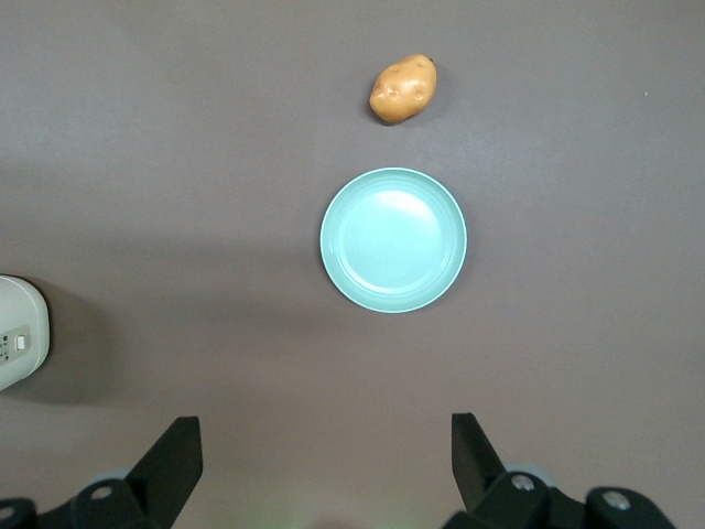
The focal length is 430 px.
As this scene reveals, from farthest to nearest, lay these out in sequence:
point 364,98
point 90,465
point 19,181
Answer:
point 90,465, point 19,181, point 364,98

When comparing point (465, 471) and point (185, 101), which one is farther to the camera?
point (185, 101)

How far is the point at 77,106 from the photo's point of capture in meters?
0.576

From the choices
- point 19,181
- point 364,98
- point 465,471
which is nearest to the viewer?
point 465,471

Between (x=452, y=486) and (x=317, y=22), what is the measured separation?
68.4cm

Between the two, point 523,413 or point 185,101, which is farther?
point 523,413

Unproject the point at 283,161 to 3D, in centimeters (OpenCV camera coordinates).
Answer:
(-10.0, -14.0, 57.4)

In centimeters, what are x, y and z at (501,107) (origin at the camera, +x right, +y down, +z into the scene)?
(18.8, -20.6, 55.1)

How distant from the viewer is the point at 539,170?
56.2 centimetres

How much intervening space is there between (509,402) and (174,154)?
58.8cm

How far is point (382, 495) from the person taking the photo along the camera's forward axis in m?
0.644

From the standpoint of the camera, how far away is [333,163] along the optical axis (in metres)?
0.572

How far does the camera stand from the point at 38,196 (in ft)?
1.958

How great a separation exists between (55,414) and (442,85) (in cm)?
74.8

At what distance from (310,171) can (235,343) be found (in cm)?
26.9

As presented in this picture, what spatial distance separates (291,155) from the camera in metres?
0.573

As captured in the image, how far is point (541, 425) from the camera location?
616 millimetres

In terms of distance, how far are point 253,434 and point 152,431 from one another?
6.20 inches

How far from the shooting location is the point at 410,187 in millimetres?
559

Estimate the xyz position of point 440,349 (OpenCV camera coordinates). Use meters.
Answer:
(0.117, 0.120, 0.604)

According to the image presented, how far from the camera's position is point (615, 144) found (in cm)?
55.3

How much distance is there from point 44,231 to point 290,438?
466 millimetres
